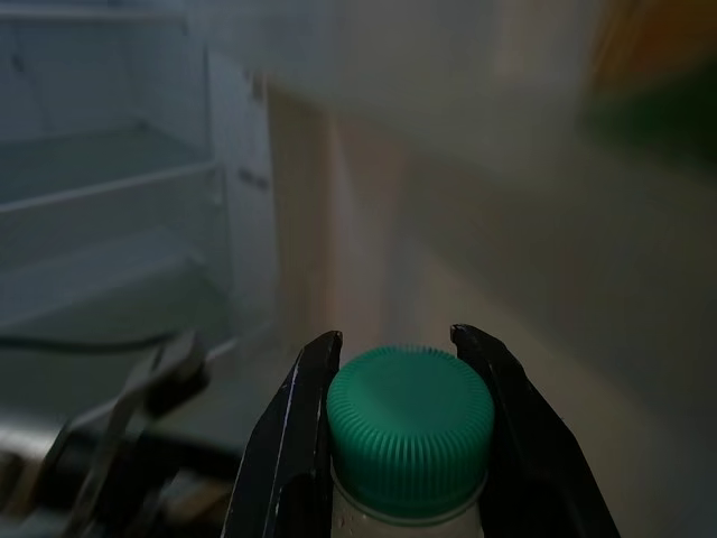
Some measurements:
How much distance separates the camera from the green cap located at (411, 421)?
6.6 cm
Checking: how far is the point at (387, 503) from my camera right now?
6.6 cm
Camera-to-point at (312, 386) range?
7.9 cm
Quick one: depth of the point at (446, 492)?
6.5 cm
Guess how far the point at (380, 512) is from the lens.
7.0 cm
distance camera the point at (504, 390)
7.7 cm
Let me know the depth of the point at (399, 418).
6.7 cm
